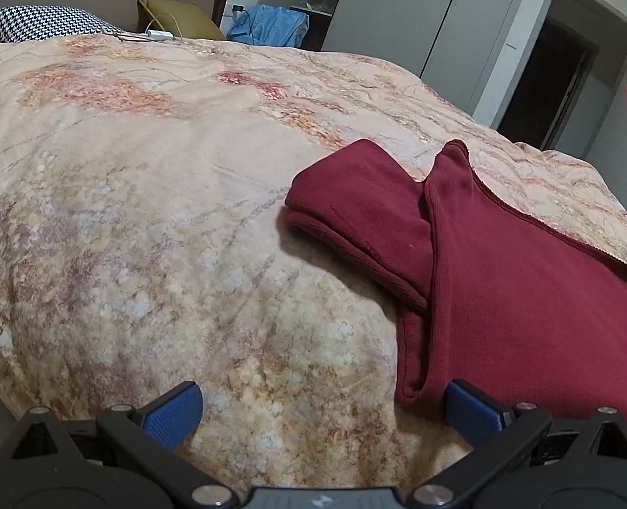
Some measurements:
> Estimate how far the spot at pixel (385,122) lies from the floral bedspread at pixel (140,206) in the physical scene. In cm, please.
47.8
> Compared with the spot at pixel (289,427), is the floral bedspread at pixel (140,206) farther from the camera?
yes
> How far is the dark red garment at pixel (538,288) from me, looking through this camera, in cm?
21.9
> Give me the range from the camera to the mustard cushion at pixel (176,18). In cm, please.
139.4
> hey which is further back, the open doorway at pixel (553,78) or the spot at pixel (385,122)
open doorway at pixel (553,78)
